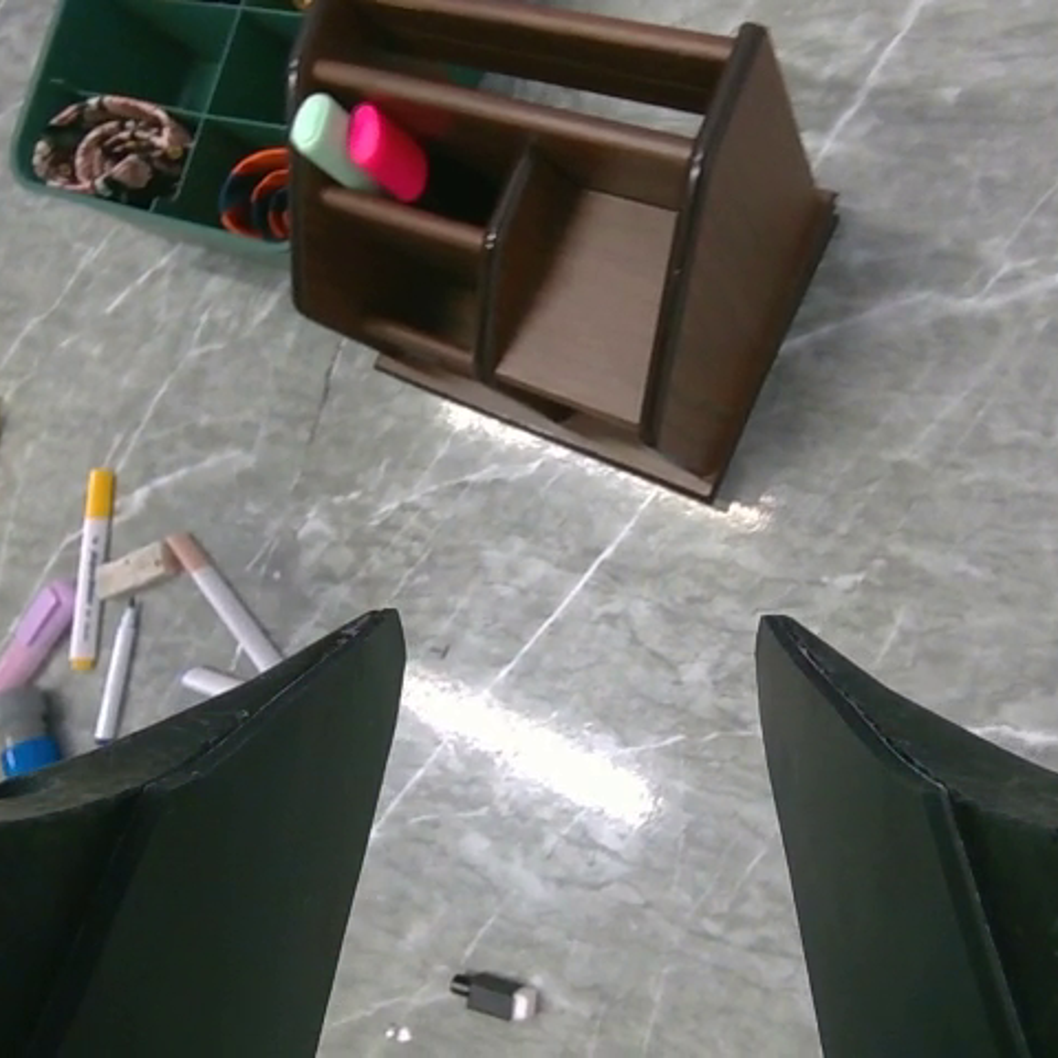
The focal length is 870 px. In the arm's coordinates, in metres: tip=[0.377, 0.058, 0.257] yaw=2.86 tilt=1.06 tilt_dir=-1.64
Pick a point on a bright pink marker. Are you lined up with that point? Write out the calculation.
Bright pink marker: at (384, 153)
Going straight down, the gripper lands at: (806, 644)
Gap right in the image ≈ -0.138 m
Gap up in the image ≈ 0.191 m
Image right, in the arm's axes = (cos(yaw), sin(yaw)) = (cos(2.86), sin(2.86)) = (-0.961, 0.278)
Image up, in the arm's axes = (-sin(yaw), cos(yaw)) = (-0.278, -0.961)
Move = gap right × image right + gap up × image up = -0.138 × (-0.961, 0.278) + 0.191 × (-0.278, -0.961) = (0.080, -0.222) m
Target = tip + move = (0.377, 0.058) + (0.080, -0.222) = (0.457, -0.164) m
Length of the move = √(0.080² + (-0.222)²) = 0.236 m
Lined up (within 0.02 m)? 0.236 ≥ 0.02, so no
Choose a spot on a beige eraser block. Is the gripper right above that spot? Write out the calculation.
Beige eraser block: at (150, 563)
Going straight down, the gripper lands at: (806, 644)
Gap right in the image ≈ -0.374 m
Gap up in the image ≈ 0.049 m
Image right, in the arm's axes = (cos(yaw), sin(yaw)) = (cos(2.86), sin(2.86)) = (-0.961, 0.278)
Image up, in the arm's axes = (-sin(yaw), cos(yaw)) = (-0.278, -0.961)
Move = gap right × image right + gap up × image up = -0.374 × (-0.961, 0.278) + 0.049 × (-0.278, -0.961) = (0.346, -0.151) m
Target = tip + move = (0.377, 0.058) + (0.346, -0.151) = (0.723, -0.093) m
Length of the move = √(0.346² + (-0.151)²) = 0.378 m
Lined up (within 0.02 m)? 0.378 ≥ 0.02, so no
